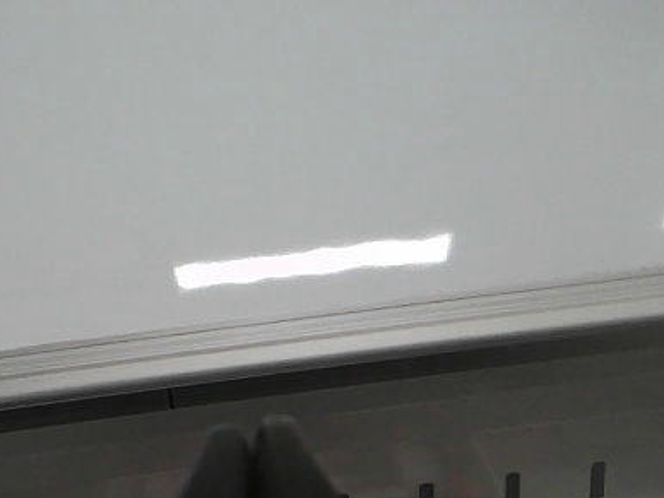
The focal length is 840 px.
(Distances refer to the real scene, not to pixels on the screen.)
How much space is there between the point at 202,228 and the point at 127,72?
6.7 centimetres

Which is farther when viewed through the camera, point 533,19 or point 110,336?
point 533,19

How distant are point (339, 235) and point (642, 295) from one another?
0.113 meters

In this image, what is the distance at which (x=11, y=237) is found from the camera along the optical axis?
1.008ft

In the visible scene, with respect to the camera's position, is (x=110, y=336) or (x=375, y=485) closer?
(x=110, y=336)

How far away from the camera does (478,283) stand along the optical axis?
0.318 m

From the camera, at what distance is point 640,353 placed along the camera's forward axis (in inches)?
13.57

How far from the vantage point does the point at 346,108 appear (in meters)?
0.321

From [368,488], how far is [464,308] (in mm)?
125

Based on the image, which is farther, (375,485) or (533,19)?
(375,485)

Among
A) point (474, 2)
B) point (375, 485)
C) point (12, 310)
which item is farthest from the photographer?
point (375, 485)

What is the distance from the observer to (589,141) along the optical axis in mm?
325

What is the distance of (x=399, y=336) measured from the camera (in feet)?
1.019

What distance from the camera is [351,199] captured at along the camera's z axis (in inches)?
12.50

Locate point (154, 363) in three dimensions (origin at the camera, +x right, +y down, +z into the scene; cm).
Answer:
(-6.5, 4.2, 30.4)

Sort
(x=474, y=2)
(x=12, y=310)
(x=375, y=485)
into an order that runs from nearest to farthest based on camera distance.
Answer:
1. (x=12, y=310)
2. (x=474, y=2)
3. (x=375, y=485)

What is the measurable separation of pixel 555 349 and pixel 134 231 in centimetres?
16.4

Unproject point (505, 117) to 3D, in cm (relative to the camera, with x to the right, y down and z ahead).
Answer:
(6.5, -5.0, 32.4)

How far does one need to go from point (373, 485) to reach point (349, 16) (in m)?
0.212

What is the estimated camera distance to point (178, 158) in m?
0.314

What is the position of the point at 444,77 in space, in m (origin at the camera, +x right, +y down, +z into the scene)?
(0.042, -0.065, 0.324)

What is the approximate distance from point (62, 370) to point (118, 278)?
0.040m

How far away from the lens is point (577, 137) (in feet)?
1.066
